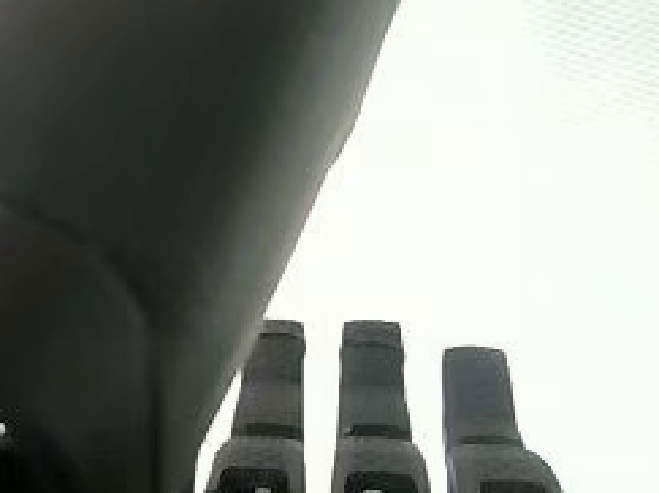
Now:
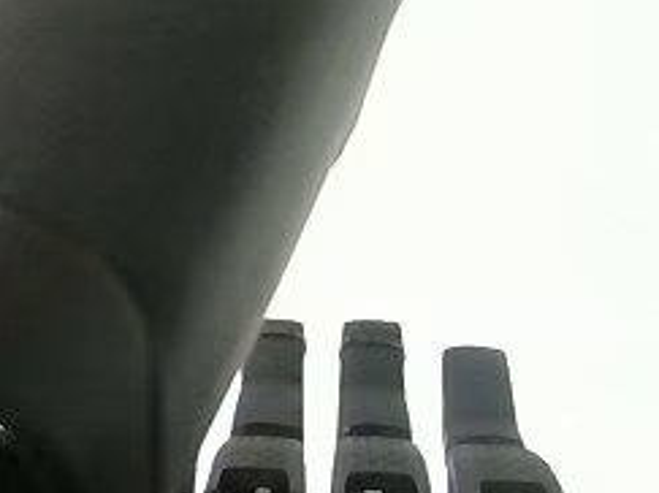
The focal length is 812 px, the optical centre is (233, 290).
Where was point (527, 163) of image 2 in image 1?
[365, 138]
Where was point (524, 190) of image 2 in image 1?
[363, 163]
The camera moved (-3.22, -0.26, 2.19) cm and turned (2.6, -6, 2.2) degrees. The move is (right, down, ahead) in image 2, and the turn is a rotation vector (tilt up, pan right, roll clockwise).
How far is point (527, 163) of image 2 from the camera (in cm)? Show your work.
In image 1: (365, 138)
Lens distortion: small
With the camera's turn undone = (365, 138) rotated by (-2.6, 6, -2.2) degrees = (447, 166)
Disparity in x = 447 - 527 = -80 px
Pixels from centre = 447 - 233 = 214 px
Depth = (focal length × move right - pixels from centre × move ahead) / disparity = (812 × (-3.22) - 214 × 2.19) / (-80) = (-2614.64 - 468.66) / (-80) = -3083.3 / (-80) = 38.5 cm
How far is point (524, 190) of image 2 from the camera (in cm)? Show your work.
In image 1: (363, 163)
Lens distortion: small
With the camera's turn undone = (363, 163) rotated by (-2.6, 6, -2.2) degrees = (447, 192)
Disparity in x = 447 - 524 = -77 px
Pixels from centre = 447 - 233 = 214 px
Depth = (focal length × move right - pixels from centre × move ahead) / disparity = (812 × (-3.22) - 214 × 2.19) / (-77) = (-2614.64 - 468.66) / (-77) = -3083.3 / (-77) = 40.0 cm
